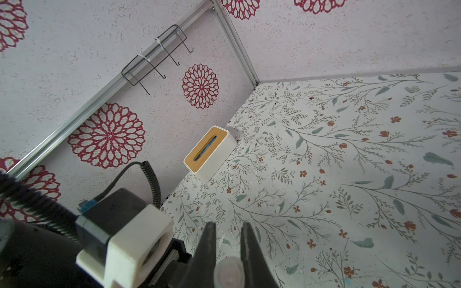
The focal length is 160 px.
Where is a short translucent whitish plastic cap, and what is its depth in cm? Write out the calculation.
Position in the image: (229, 274)
Opposite edges: (214, 272), (244, 272)
Apparent span = 244 − 214 = 30 px
True span ≈ 1.1 cm
Distance from the camera = focal length × true span / apparent span = 160 × 1.1 / 30 = 5.9 cm
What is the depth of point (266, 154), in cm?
47.6
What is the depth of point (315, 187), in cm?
34.4
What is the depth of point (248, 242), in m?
0.072
